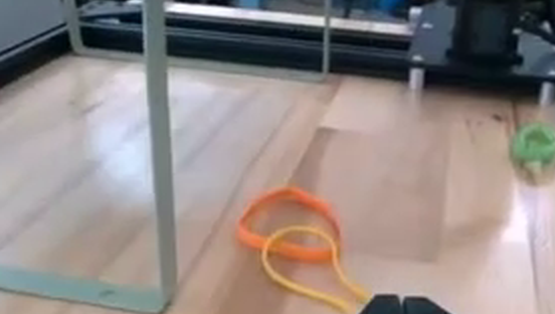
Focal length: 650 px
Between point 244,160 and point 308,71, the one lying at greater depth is point 308,71.
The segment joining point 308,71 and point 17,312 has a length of 349 mm.
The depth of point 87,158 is 419 mm.
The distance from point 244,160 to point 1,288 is 168 mm.
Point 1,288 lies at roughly 296 mm from the camera.
